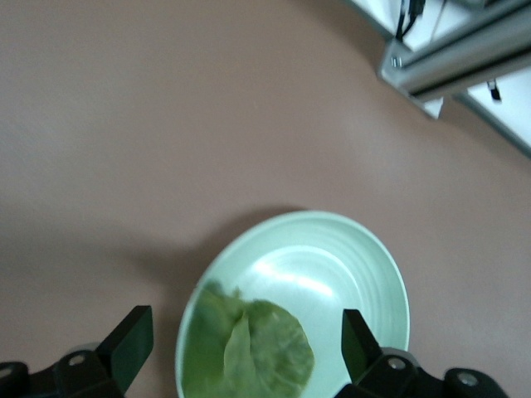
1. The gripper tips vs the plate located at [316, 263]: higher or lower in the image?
Lower.
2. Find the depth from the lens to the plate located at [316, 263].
~26.3 cm.
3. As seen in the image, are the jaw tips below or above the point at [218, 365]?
Above.
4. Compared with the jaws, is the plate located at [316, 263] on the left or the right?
Right.
